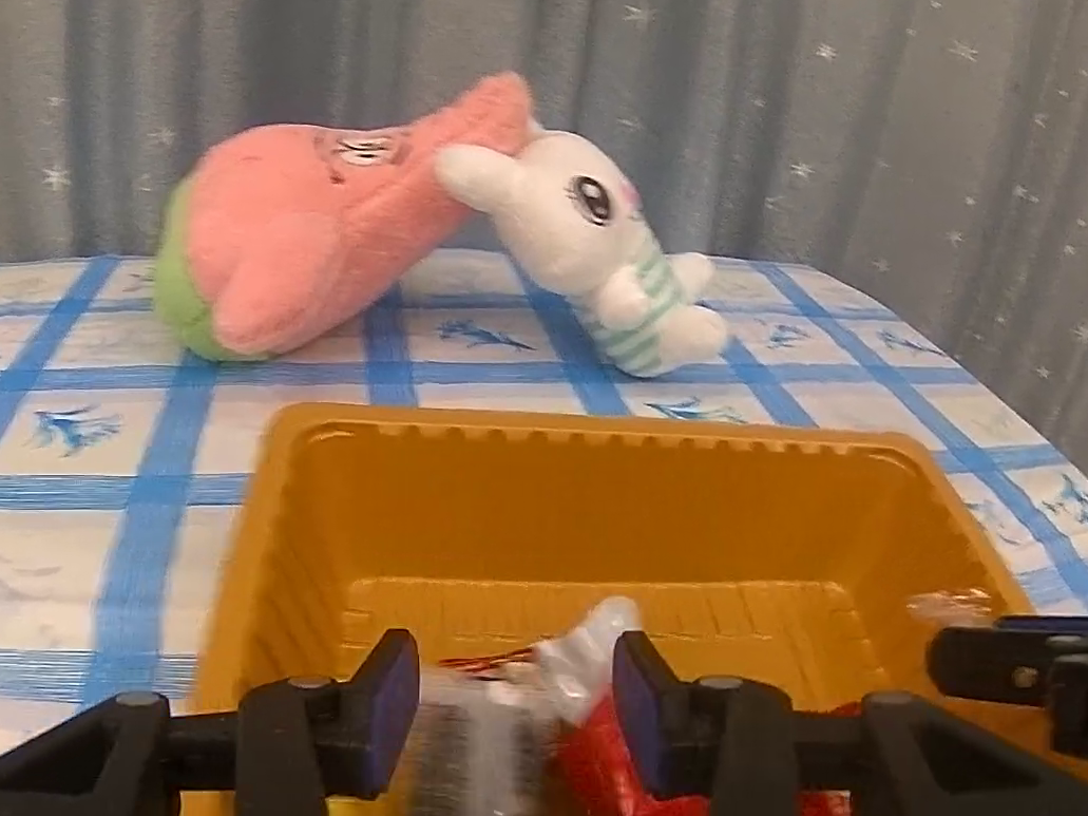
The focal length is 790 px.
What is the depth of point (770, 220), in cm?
75.4
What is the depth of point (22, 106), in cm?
51.5
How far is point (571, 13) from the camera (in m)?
0.573
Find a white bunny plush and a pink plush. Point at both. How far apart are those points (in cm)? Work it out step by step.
White bunny plush: at (560, 204), depth ≈ 39.8 cm
Pink plush: at (297, 228), depth ≈ 38.4 cm
Difference across the image ≈ 13.7 cm
Depth difference = 39.8 - 38.4 = 1.4 cm
Straight-line distance = √(difference across the image² + depth difference²) = √(13.7² + 1.4²) = 13.8 cm
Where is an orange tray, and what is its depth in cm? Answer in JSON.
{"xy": [771, 552], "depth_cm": 32.2}
